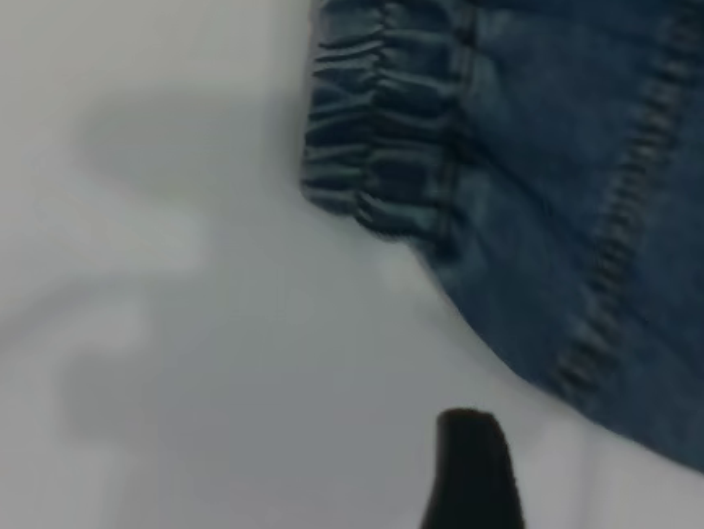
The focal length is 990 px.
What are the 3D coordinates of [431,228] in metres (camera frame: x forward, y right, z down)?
(0.263, 0.021, -0.009)

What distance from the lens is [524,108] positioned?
0.871 feet

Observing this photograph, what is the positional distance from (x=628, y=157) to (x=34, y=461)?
175 millimetres

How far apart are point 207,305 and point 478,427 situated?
0.497ft

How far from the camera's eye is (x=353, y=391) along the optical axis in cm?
26.6

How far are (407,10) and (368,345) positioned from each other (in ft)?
0.290

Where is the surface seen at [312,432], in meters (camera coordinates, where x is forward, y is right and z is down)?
(0.264, -0.010, 0.044)

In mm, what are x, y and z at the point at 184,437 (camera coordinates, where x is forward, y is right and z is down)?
(259, -43, 45)

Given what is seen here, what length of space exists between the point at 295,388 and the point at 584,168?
0.320 feet

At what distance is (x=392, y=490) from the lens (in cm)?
26.6

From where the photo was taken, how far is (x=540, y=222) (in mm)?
268

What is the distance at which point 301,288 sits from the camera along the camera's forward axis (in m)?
0.266

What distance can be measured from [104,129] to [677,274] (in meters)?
0.159

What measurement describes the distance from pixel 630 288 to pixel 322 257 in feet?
0.275

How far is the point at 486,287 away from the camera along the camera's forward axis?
0.879 ft

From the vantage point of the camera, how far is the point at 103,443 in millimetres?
256

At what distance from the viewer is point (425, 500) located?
0.267 m

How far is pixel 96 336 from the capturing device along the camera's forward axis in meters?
0.257
